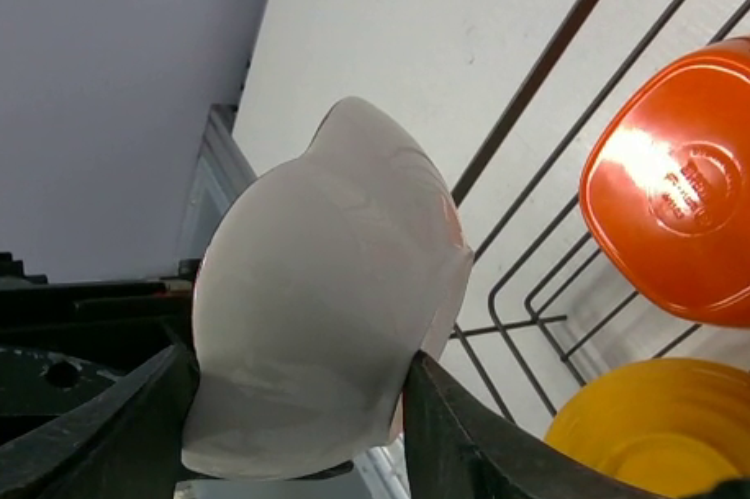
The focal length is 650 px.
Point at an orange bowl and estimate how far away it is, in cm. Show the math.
Position in the image: (706, 177)
Opposite edges: (704, 48), (704, 321)
Size in pixels = 321 - 48 = 273 px
True size ≈ 9.4 cm
Depth = focal length · true size / size in pixels = 650 · 9.4 / 273 = 22.4 cm
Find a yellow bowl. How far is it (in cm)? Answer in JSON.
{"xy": [673, 427], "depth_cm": 25.0}
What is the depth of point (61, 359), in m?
0.183
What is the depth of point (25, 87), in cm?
69.6
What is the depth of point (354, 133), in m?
0.146
